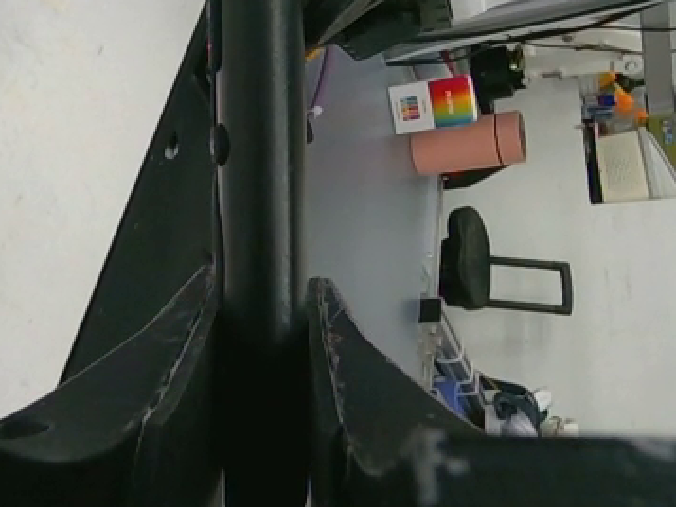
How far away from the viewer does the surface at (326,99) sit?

The surface at (326,99) sits about 66.0 cm away.

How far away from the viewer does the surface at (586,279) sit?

The surface at (586,279) sits about 250.6 cm away.

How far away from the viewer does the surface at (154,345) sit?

The surface at (154,345) sits about 10.1 cm away.

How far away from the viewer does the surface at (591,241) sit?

The surface at (591,241) sits about 256.7 cm away.

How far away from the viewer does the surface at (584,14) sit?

The surface at (584,14) sits about 68.3 cm away.

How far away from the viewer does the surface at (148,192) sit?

The surface at (148,192) sits about 39.1 cm away.

